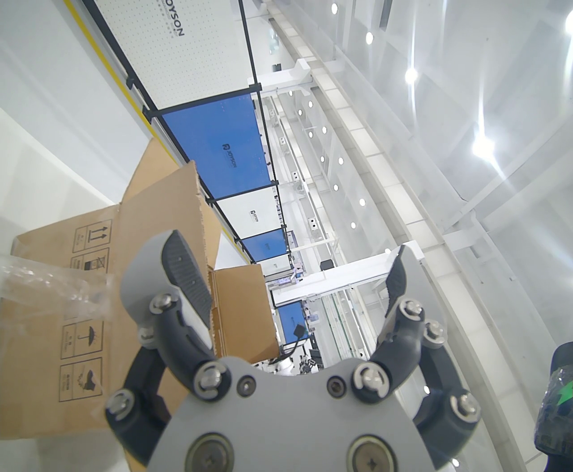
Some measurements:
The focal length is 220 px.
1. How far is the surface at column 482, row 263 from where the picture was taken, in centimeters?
403.3 centimeters
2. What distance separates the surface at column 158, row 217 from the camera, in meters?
0.221 meters
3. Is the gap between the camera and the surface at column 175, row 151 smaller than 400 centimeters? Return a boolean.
true
